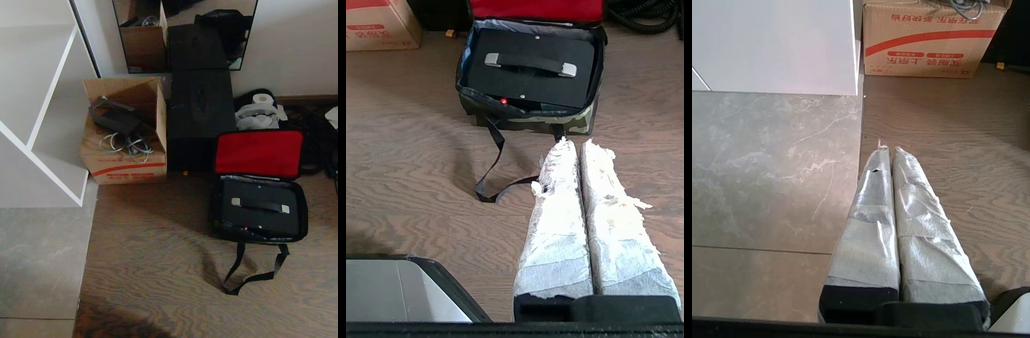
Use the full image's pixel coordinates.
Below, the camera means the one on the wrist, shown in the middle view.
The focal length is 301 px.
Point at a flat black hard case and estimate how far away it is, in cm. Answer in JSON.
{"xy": [531, 67], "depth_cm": 63.1}
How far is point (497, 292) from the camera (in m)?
0.65
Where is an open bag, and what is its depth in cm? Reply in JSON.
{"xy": [574, 121], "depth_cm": 62.6}
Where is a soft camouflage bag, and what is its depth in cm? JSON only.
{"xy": [532, 120], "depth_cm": 61.2}
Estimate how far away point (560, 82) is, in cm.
63.1
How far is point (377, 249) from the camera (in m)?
0.68
